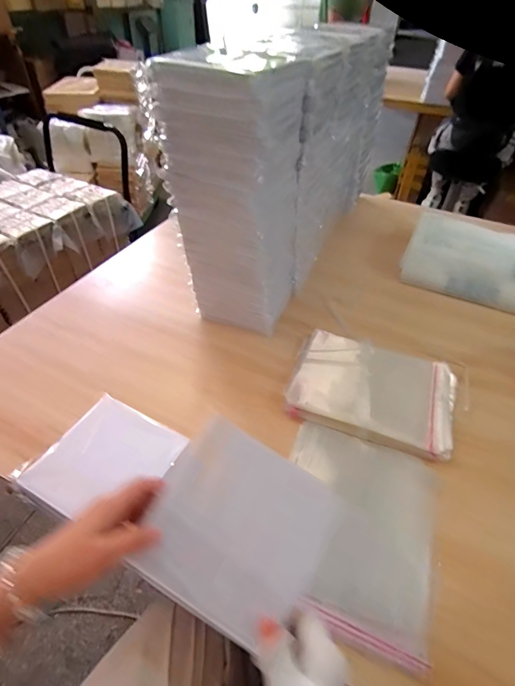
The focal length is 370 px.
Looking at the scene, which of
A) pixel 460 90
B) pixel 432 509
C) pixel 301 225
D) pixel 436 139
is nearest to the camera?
pixel 432 509

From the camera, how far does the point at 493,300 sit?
2.678 ft

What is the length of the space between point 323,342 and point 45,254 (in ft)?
3.863

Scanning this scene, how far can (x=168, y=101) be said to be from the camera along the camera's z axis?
1.590 feet

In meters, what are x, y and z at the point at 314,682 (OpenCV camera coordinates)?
(0.044, 0.264, 0.290)

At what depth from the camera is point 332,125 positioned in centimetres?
70.0

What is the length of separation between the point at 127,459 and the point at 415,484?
1.356ft

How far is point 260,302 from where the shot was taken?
666mm

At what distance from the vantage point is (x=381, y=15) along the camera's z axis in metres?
2.153

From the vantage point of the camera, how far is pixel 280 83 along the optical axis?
0.470m

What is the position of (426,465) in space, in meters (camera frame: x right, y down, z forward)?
(0.249, 0.182, 0.552)

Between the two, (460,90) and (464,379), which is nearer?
(464,379)

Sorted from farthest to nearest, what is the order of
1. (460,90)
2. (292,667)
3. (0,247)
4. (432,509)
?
(460,90)
(0,247)
(432,509)
(292,667)

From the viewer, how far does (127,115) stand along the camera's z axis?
6.597ft

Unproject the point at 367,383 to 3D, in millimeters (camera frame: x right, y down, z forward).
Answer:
(190, 70, 645)

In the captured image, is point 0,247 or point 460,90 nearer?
point 0,247

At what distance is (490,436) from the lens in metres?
0.587

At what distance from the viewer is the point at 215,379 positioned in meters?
0.675

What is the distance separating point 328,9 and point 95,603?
2.970 m

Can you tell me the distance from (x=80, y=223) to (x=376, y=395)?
1340mm

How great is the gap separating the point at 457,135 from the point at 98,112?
185.5 centimetres

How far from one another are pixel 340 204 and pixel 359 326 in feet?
1.347
